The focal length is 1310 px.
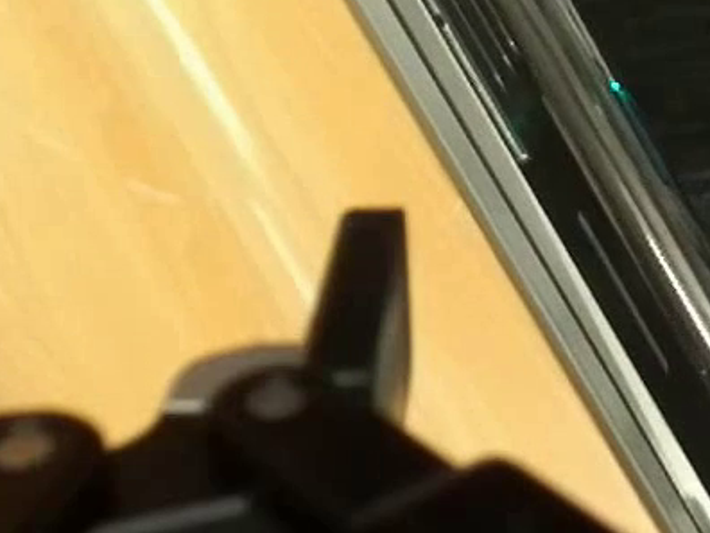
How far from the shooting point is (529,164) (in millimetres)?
447

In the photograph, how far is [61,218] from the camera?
0.49 metres

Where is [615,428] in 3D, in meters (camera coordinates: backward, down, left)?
(-0.459, 0.057, -0.092)

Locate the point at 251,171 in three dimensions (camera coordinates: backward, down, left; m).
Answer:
(-0.467, -0.033, 0.035)

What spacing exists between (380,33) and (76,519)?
348 millimetres

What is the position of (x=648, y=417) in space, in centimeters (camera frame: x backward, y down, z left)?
(-45.9, 5.4, -10.4)

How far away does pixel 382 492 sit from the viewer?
0.10 metres

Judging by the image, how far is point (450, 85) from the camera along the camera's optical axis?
442 mm

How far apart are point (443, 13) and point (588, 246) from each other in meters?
0.10

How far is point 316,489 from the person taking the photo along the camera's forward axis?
10.4 cm

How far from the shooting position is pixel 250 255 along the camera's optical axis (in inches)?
18.70

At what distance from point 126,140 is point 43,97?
32mm

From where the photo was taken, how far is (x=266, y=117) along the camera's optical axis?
0.46m

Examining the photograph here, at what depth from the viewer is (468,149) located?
444mm

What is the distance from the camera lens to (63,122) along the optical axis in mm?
477
